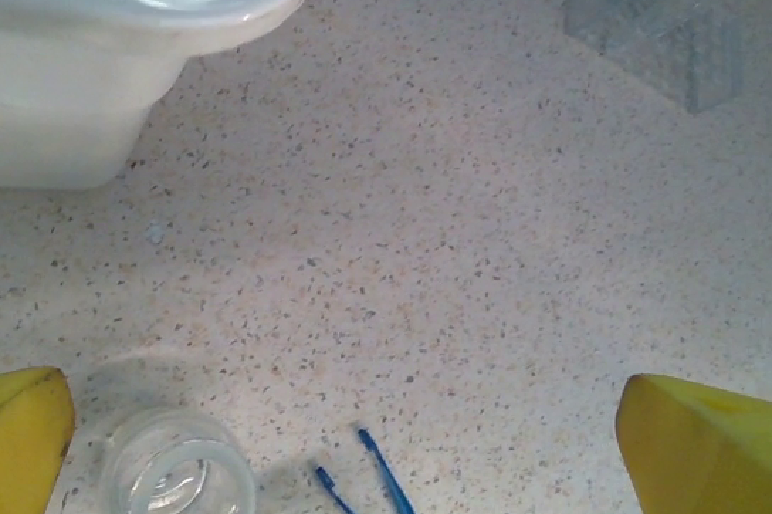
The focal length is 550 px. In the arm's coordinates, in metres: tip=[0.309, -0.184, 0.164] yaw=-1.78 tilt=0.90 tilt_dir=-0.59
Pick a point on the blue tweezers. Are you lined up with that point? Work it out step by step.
Blue tweezers: at (406, 511)
Where the gripper would land if lowered straight down: (183, 396)
Gap right in the picture ≈ 0.100 m
Gap up in the picture ≈ -0.047 m
Picture right, in the arm's axes = (cos(yaw), sin(yaw)) = (cos(-1.78), sin(-1.78)) = (-0.208, -0.978)
Picture up, in the arm's axes = (-sin(yaw), cos(yaw)) = (0.978, -0.208)
Move = gap right * picture right + gap up * picture up = 0.100 * (-0.208, -0.978) + (-0.047) * (0.978, -0.208) = (-0.067, -0.088) m
New position = tip + move = (0.309, -0.184) + (-0.067, -0.088) = (0.242, -0.272) m
Length of the move = sqrt((-0.067)^2 + (-0.088)^2) = 0.111 m
Lined up (within 0.02 m)? 0.111 >= 0.02, so no
